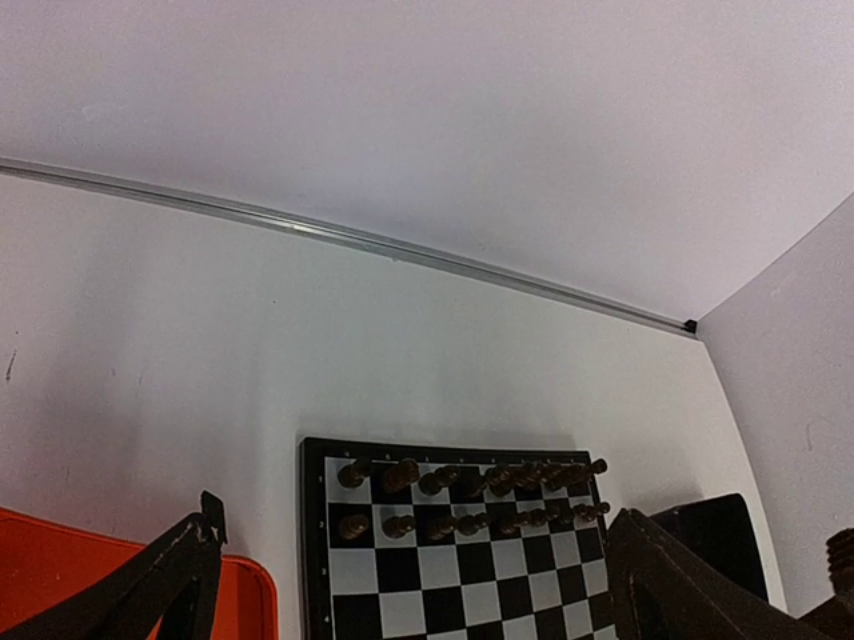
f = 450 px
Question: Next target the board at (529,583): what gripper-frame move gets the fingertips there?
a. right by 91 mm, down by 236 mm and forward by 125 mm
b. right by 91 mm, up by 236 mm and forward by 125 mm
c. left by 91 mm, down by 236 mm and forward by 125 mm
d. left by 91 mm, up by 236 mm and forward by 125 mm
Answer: a.

